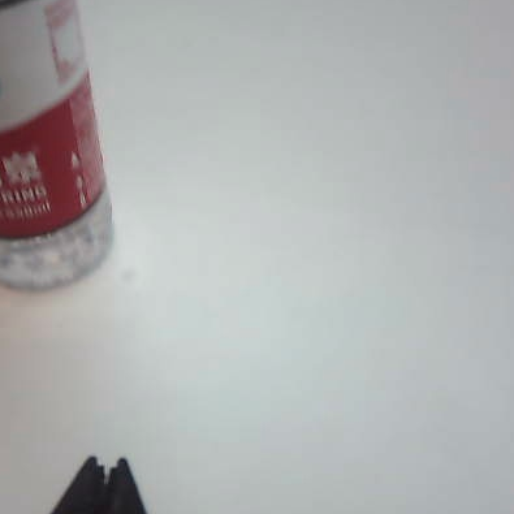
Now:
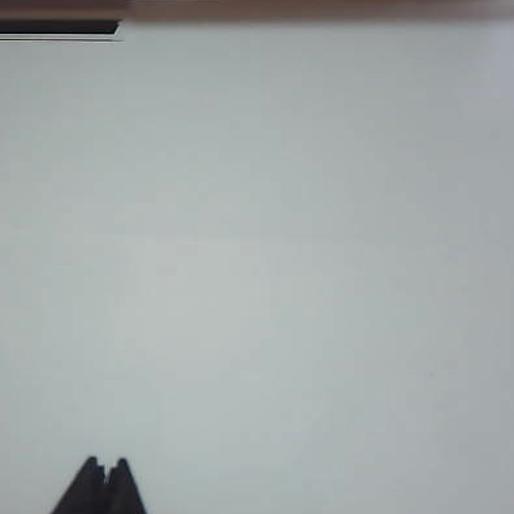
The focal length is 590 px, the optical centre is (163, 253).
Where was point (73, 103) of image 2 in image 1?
[299, 18]
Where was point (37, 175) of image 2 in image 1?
[270, 119]
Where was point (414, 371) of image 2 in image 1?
out of view
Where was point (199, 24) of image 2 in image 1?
out of view
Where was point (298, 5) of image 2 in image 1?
out of view
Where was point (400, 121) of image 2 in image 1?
out of view
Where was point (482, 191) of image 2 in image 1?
out of view
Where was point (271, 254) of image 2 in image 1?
out of view
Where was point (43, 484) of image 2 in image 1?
out of view
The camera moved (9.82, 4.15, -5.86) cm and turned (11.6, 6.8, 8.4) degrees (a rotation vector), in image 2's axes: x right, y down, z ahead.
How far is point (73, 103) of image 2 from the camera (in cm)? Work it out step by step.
In image 1: (299, 18)
Lens distortion: small
With the camera's turn undone = (299, 18) rotated by (-11.6, -6.8, -8.4) degrees = (197, 139)
Disparity in x = 197 - 73 = 124 px
Pixels from centre = 197 - 163 = 34 px
Depth = (focal length * move right - pixels from centre * move ahead) / disparity = (590 * 9.82 - 34 * (-5.86)) / 124 = (5793.8 - (-199.24)) / 124 = 5993.04 / 124 = 48.3 cm
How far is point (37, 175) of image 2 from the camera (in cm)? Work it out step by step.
In image 1: (270, 119)
Lens distortion: small
With the camera's turn undone = (270, 119) rotated by (-11.6, -6.8, -8.4) degrees = (186, 233)
Disparity in x = 186 - 37 = 149 px
Pixels from centre = 186 - 163 = 23 px
Depth = (focal length * move right - pixels from centre * move ahead) / disparity = (590 * 9.82 - 23 * (-5.86)) / 149 = (5793.8 - (-134.78)) / 149 = 5928.58 / 149 = 39.8 cm
